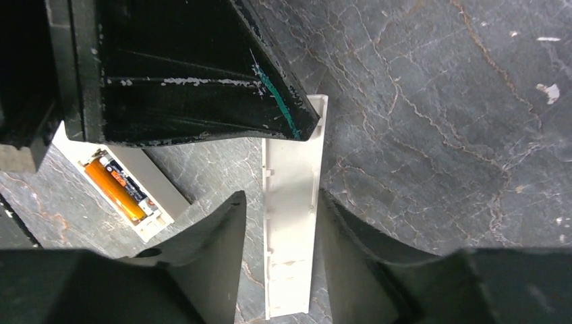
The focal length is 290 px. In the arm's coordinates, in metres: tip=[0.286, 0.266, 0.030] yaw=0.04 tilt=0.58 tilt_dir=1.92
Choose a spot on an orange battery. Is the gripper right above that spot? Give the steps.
Orange battery: at (112, 188)
Going straight down, the gripper lands at: (282, 195)
Offset right in the picture ≈ -0.101 m
Offset up in the picture ≈ -0.004 m
Picture right, in the arm's axes = (cos(yaw), sin(yaw)) = (cos(0.04), sin(0.04)) = (0.999, 0.040)
Picture up, in the arm's axes = (-sin(yaw), cos(yaw)) = (-0.040, 0.999)
Move = offset right · picture right + offset up · picture up = -0.101 · (0.999, 0.040) + (-0.004) · (-0.040, 0.999) = (-0.101, -0.008) m
Target = tip + move = (0.286, 0.266) + (-0.101, -0.008) = (0.185, 0.258) m
Length of the move = √((-0.101)² + (-0.008)²) = 0.101 m
Lined up (within 0.02 m)? 0.101 ≥ 0.02, so no
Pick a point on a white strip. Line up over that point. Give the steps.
White strip: at (291, 158)
Going straight down, the gripper lands at: (282, 195)
Offset right in the picture ≈ 0.005 m
Offset up in the picture ≈ 0.021 m
Picture right, in the arm's axes = (cos(yaw), sin(yaw)) = (cos(0.04), sin(0.04)) = (0.999, 0.040)
Picture up, in the arm's axes = (-sin(yaw), cos(yaw)) = (-0.040, 0.999)
Move = offset right · picture right + offset up · picture up = 0.005 · (0.999, 0.040) + 0.021 · (-0.040, 0.999) = (0.004, 0.021) m
Target = tip + move = (0.286, 0.266) + (0.004, 0.021) = (0.290, 0.287) m
Length of the move = √(0.004² + 0.021²) = 0.021 m
Lined up already (within 0.02 m)? 0.021 ≥ 0.02, so no
